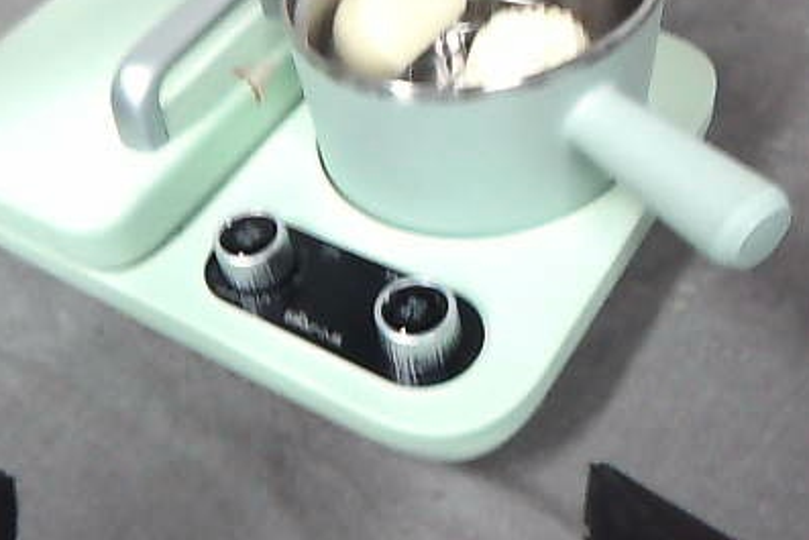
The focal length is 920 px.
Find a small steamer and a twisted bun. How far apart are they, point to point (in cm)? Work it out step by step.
Small steamer: at (477, 141), depth ~ 35.5 cm
Twisted bun: at (522, 45), depth ~ 37.1 cm
Difference across the image ~ 4.6 cm
Depth difference = 37.1 - 35.5 = 1.6 cm
Distance = sqrt(difference across the image**2 + depth difference**2) = sqrt(4.6**2 + 1.6**2) = 4.9 cm
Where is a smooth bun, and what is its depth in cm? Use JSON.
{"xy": [402, 11], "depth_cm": 40.9}
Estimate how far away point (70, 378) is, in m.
0.467
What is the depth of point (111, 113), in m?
0.450
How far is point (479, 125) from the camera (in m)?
0.348
